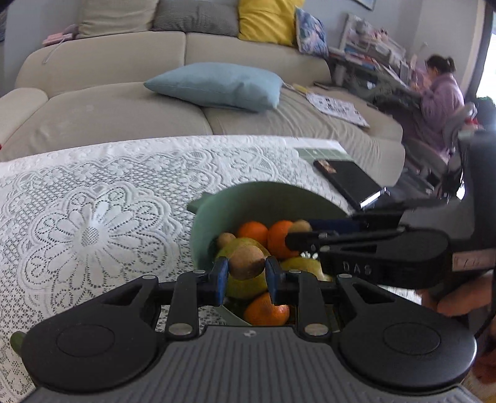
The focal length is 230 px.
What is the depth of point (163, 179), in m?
0.39
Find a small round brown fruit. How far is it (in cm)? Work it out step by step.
Position in the image: (247, 262)
Opposite edges: (246, 245), (246, 279)
Size in the image = 279 - 245 = 34 px
Physical size ≈ 2.3 cm
Distance from the camera = focal length × physical size / size in the image = 230 × 2.3 / 34 = 15.6 cm
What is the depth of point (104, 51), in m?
0.78
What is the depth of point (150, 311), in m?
0.08
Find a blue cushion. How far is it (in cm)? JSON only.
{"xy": [204, 84], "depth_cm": 64.9}
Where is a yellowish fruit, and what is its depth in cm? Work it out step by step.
Position in the image: (298, 224)
Opposite edges: (290, 226), (310, 225)
Size in the image = √((310 - 290)² + (226 - 225)²) = 20 px
Physical size ≈ 1.9 cm
Distance from the camera = focal length × physical size / size in the image = 230 × 1.9 / 20 = 21.9 cm
